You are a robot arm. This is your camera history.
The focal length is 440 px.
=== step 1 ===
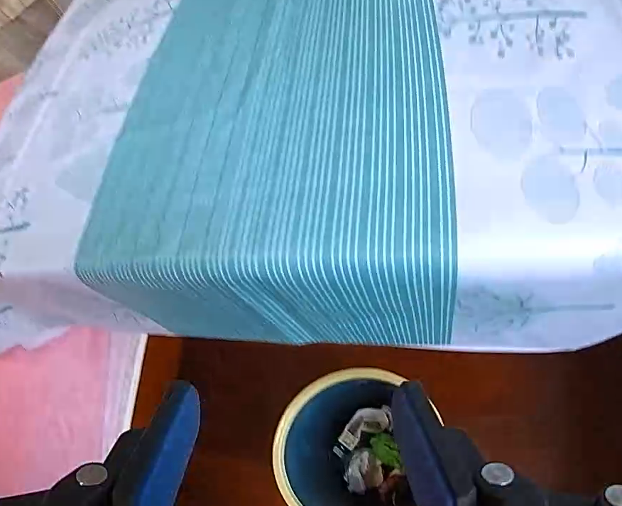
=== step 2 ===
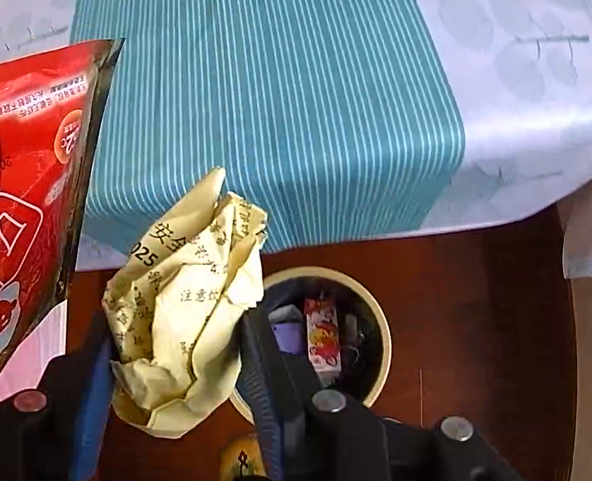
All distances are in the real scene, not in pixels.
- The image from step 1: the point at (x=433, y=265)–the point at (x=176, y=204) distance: 5.6 in.
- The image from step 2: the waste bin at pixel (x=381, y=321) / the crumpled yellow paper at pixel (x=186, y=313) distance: 19.8 in.
